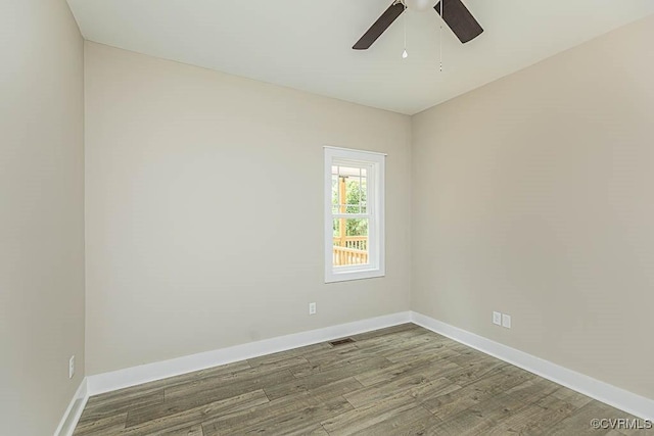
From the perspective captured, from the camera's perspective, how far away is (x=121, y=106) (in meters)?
2.52

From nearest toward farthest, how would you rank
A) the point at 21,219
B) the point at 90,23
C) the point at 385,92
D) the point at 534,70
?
the point at 21,219 → the point at 90,23 → the point at 534,70 → the point at 385,92

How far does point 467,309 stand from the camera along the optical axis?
3365 millimetres

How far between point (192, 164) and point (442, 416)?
2.87m

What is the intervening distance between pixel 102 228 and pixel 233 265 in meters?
1.11

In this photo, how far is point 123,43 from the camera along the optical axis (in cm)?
245

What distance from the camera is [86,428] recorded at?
201cm

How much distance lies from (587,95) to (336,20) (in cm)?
206

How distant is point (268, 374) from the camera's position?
107 inches

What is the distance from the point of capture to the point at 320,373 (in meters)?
2.74

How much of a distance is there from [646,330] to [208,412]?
315 centimetres

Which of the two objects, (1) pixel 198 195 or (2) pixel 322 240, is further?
(2) pixel 322 240

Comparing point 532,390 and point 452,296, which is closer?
point 532,390

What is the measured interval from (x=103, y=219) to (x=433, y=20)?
117 inches

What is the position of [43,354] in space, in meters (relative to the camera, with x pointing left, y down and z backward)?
(1.51, 0.73, -1.61)

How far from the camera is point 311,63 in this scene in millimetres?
2781

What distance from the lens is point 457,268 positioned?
3.49 m

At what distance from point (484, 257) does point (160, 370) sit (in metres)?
3.29

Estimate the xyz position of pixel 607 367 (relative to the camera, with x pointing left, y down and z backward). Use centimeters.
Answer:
(-212, 113, -229)

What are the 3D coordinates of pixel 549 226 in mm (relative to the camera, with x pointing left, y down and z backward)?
(-1941, 71, -2643)

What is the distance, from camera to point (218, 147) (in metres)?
2.90

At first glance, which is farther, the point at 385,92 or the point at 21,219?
the point at 385,92

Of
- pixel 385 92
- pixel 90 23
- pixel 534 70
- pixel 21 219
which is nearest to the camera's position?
pixel 21 219
